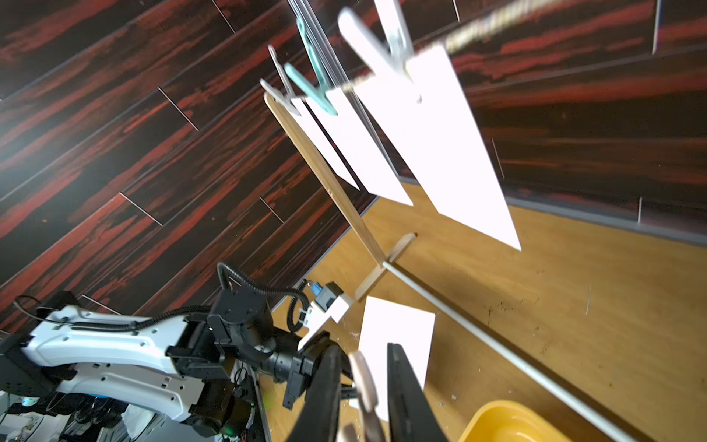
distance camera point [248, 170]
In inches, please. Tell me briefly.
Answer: The depth of point [248, 170] is 29.6 in.
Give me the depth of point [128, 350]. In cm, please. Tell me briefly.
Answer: From where the picture was taken, point [128, 350] is about 32.9 cm away.
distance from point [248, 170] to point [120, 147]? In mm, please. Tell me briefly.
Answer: Going straight from point [248, 170] to point [120, 147] covers 287 mm.
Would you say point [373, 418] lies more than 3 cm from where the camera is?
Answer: yep
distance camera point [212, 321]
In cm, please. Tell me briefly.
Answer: The depth of point [212, 321] is 31.0 cm.
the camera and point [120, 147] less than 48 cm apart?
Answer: nope
